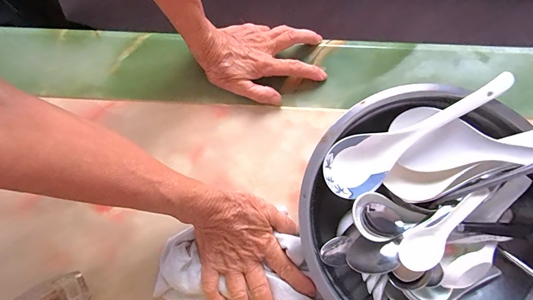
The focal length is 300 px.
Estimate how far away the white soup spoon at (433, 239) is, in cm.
30.0
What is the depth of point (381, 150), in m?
0.299
